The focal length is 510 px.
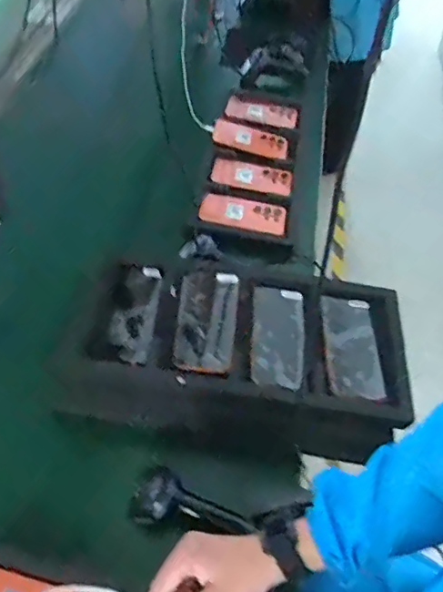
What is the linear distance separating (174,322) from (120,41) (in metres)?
0.619

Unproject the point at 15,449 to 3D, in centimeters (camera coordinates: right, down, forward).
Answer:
(-28.4, 21.0, 68.6)

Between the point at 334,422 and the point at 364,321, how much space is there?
16.8 cm

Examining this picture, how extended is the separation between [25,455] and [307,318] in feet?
1.508

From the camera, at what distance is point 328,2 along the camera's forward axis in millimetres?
1582

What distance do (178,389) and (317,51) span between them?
1.494 m

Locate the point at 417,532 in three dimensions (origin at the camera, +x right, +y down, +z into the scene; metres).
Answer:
(0.167, 0.202, 0.457)

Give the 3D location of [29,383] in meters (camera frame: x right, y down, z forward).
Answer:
(-0.270, 0.123, 0.699)

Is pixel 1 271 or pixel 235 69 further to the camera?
pixel 235 69

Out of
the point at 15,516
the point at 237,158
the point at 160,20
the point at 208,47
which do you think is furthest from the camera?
the point at 208,47

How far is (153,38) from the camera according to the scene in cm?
100.8

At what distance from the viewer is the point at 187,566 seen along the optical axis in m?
0.507

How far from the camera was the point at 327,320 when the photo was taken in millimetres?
810

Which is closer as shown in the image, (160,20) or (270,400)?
(270,400)

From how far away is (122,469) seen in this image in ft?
2.307

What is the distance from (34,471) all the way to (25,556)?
0.346 feet

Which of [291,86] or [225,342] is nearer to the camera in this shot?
[225,342]

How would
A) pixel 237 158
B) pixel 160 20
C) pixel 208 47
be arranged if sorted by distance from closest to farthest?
pixel 160 20
pixel 237 158
pixel 208 47

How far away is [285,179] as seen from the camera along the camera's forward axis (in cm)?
116.3

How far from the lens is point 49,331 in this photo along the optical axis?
2.320 feet

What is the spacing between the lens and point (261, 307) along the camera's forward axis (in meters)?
0.806

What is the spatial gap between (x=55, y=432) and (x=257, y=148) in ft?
2.652

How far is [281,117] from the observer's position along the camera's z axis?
128.8cm
